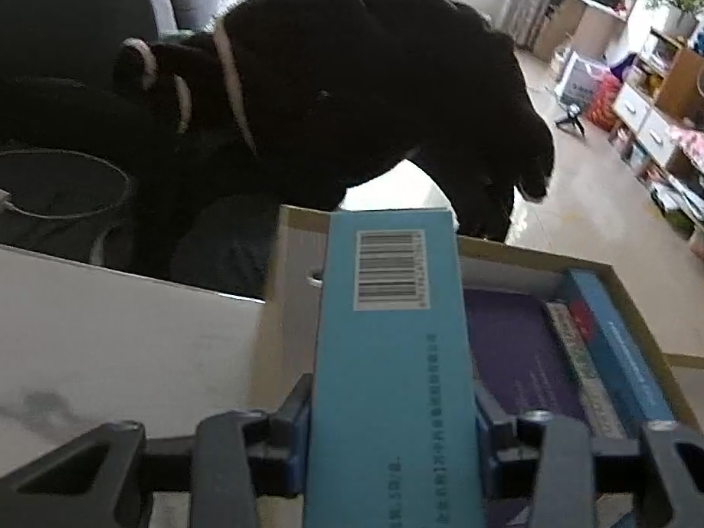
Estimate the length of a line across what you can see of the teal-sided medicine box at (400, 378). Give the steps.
Physical span ≈ 3.6 cm
Edge pixels: (314, 381), (471, 376)
Span in the image = √((471 - 314)² + (381 - 376)²) = 157 px
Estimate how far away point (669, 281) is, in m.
2.070
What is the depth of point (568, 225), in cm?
217.2
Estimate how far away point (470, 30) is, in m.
0.824
